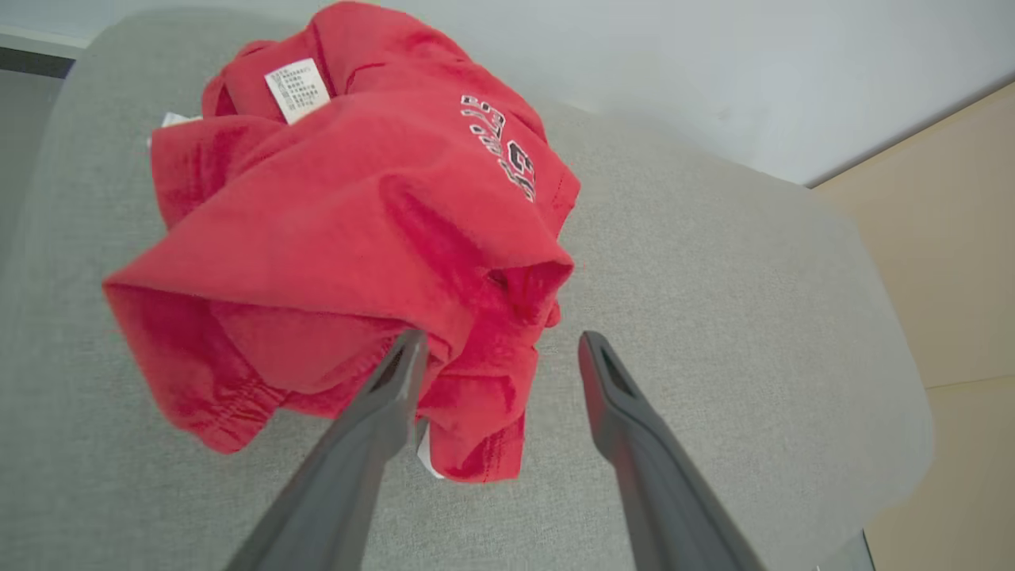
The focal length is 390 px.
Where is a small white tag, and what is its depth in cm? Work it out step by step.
Position in the image: (297, 88)
Edge pixels: (276, 100), (321, 78)
Size in the image = √((321 − 276)² + (100 − 78)²) = 50 px
Actual size ≈ 1.9 cm
Distance from the camera = focal length × actual size / size in the image = 390 × 1.9 / 50 = 14.8 cm
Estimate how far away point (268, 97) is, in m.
0.147
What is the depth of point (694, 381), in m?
0.292
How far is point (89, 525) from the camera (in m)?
0.167
